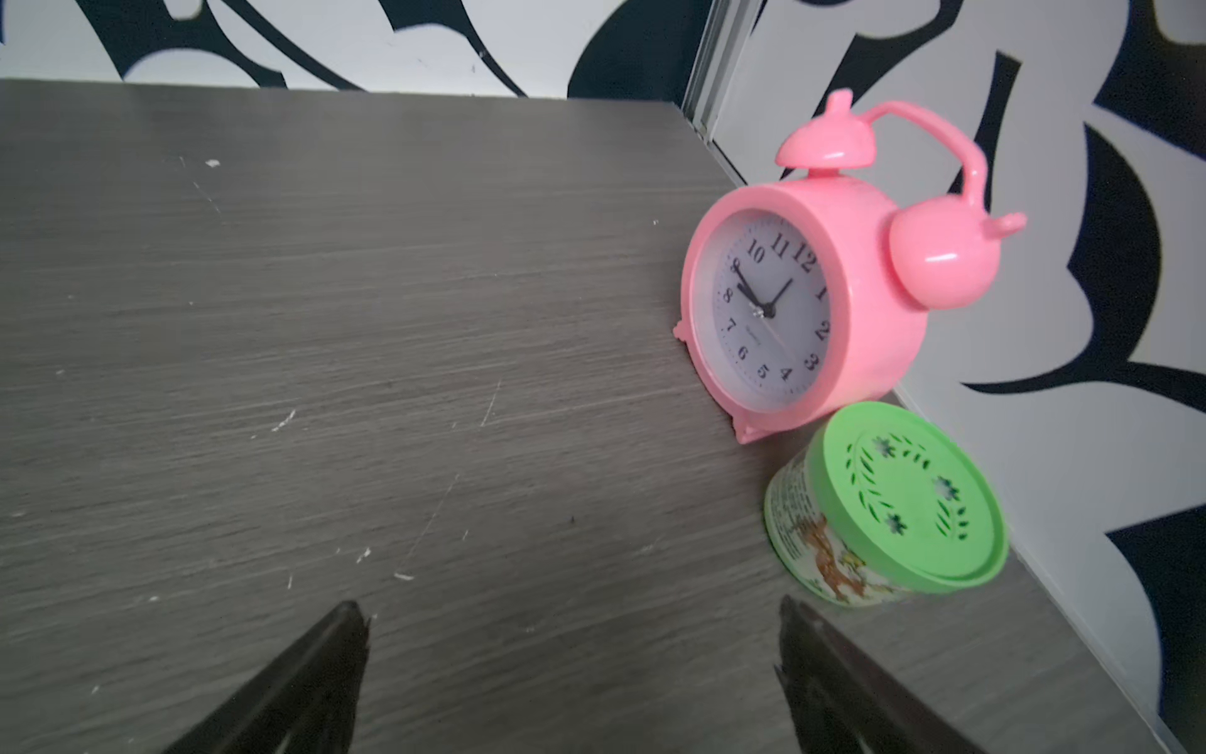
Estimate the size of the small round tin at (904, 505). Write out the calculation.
Physical size ≈ 7.9 cm
Endpoints: (818, 596), (960, 448)
Apparent size = √((960 − 818)² + (596 − 448)²) = 205 px
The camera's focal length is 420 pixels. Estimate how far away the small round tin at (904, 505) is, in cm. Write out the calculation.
Distance from the camera = focal length × physical size / apparent size = 420 × 7.9 / 205 = 16.2 cm
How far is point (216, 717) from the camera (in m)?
0.064
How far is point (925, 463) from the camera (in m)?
0.167
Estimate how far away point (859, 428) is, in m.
0.171
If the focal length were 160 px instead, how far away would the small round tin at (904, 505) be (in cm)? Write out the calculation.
Distance from the camera = focal length × physical size / apparent size = 160 × 7.9 / 205 = 6.2 cm
